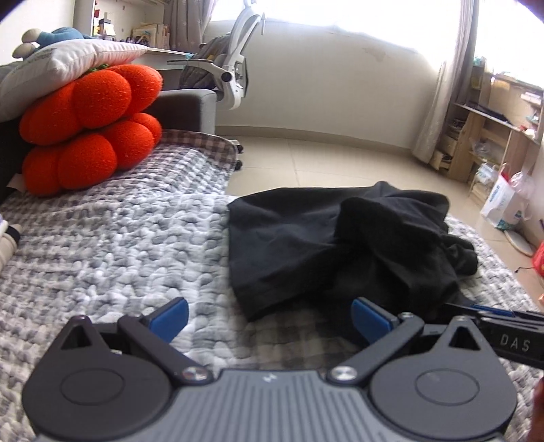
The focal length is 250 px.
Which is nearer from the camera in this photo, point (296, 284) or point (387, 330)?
point (387, 330)

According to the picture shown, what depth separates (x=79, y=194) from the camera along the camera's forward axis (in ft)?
1.247

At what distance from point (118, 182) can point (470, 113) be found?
2.549 meters

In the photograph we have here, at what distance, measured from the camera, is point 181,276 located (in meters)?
0.230

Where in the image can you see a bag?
(503,201)

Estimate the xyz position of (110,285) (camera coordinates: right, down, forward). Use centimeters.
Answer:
(-15.6, 4.5, 21.1)

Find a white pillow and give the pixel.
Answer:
(61, 65)

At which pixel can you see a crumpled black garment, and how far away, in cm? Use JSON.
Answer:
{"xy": [323, 245], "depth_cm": 20.2}

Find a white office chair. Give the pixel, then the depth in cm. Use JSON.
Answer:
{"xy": [231, 68], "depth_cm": 108.6}

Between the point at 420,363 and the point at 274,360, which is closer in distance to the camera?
the point at 420,363

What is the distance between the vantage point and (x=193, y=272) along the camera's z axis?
237mm

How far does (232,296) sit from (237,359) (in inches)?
2.44

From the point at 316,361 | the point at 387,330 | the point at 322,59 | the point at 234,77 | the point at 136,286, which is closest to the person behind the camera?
the point at 387,330

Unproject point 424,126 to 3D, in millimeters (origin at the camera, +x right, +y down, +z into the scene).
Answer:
(1437, -1047, 1858)

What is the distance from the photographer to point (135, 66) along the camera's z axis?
1.310ft

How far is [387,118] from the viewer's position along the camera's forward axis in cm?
195.8

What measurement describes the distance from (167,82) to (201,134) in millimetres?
1363

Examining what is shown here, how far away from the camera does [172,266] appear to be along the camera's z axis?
0.238m

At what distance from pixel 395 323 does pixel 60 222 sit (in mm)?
446

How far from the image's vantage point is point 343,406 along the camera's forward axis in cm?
4.8

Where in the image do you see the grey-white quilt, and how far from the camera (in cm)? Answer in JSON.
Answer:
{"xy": [119, 238], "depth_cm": 26.8}

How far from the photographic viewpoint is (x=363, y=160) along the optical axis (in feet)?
6.123
